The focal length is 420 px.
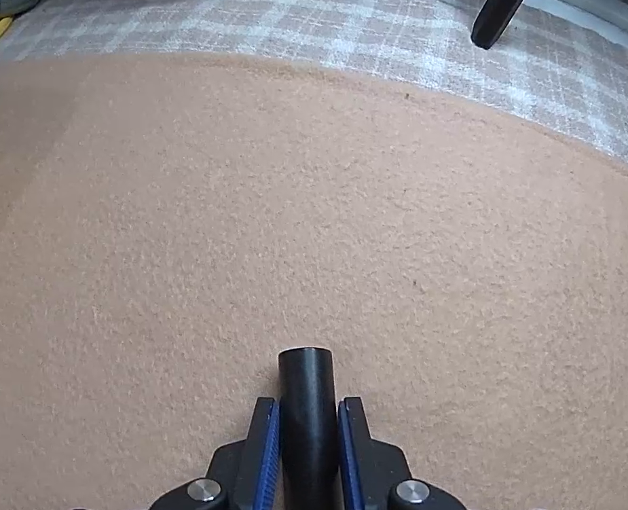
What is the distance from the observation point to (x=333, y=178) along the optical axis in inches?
6.43

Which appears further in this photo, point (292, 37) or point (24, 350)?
point (292, 37)

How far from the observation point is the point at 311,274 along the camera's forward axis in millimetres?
146

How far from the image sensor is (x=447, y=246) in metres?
0.149

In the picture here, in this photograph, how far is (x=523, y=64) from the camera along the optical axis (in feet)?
0.663

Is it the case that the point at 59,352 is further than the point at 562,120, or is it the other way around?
the point at 562,120

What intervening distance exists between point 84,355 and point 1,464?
0.203 feet

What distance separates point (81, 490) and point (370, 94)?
7.99 inches

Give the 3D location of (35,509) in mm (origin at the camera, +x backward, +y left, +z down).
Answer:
(-108, 105, 91)

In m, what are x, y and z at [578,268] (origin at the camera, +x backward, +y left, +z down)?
(-0.144, -0.106, 0.003)

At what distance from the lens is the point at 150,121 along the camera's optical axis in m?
0.184

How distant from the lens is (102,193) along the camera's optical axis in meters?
0.166

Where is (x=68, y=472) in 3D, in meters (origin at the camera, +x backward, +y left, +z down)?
(-0.116, 0.088, 0.075)

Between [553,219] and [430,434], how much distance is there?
10.2 cm

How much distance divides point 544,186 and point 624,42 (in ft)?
0.682

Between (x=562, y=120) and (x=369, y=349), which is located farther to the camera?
(x=562, y=120)

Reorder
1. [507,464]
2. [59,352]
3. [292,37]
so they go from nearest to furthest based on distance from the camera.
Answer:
[507,464] < [59,352] < [292,37]

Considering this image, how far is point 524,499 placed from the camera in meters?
0.108

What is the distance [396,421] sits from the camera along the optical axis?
123mm

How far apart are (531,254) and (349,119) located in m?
0.094

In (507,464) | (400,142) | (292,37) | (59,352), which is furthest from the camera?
(292,37)

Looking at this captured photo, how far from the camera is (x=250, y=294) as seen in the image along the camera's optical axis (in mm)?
143

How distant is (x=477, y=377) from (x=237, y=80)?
170mm
